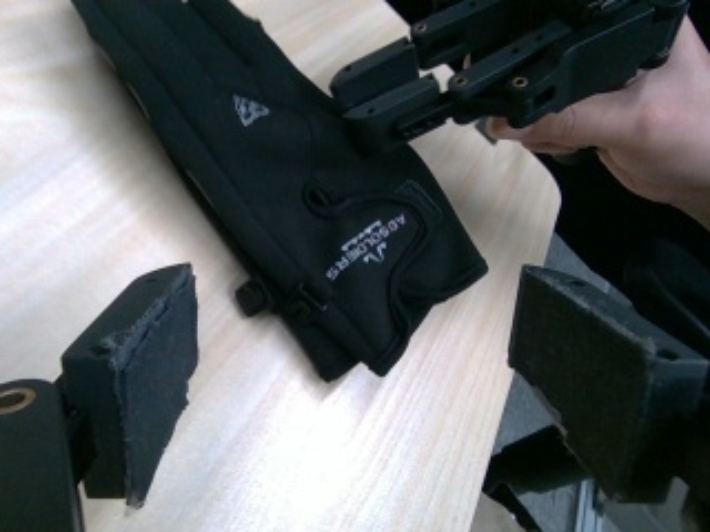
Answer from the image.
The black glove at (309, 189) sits 21.5 cm from the camera.
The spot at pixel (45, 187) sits 16.3 cm from the camera.
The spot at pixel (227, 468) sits 15.9 cm from the camera.
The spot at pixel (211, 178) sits 18.8 cm from the camera.
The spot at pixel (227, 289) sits 18.8 cm from the camera.
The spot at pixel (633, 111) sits 22.2 cm from the camera.
